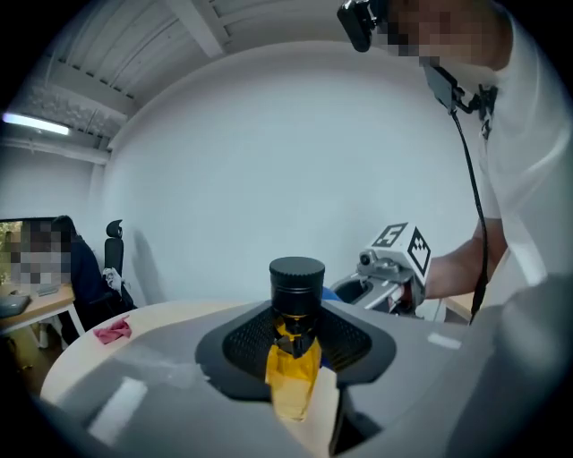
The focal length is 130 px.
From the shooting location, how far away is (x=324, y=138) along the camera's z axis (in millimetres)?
665

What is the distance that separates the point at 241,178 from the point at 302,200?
0.378 metres

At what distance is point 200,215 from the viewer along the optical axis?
78.4 centimetres

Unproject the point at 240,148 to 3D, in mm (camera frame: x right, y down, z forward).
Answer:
(-294, -499, 724)

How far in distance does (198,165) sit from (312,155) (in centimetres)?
74.8

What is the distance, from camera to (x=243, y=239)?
2.474ft

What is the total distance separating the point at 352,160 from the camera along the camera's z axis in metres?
0.657

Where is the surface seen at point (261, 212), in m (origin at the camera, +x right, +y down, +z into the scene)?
(-0.148, -0.100, 0.732)

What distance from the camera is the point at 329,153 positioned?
0.669m

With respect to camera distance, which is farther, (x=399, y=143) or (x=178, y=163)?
(x=178, y=163)

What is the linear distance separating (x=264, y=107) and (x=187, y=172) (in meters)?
0.684

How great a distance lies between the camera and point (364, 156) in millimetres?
647

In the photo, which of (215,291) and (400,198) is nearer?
(400,198)

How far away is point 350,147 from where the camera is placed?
2.139 feet

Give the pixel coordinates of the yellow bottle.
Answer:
(295, 377)

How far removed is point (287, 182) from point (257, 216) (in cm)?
25.1

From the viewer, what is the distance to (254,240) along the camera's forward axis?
0.747 metres
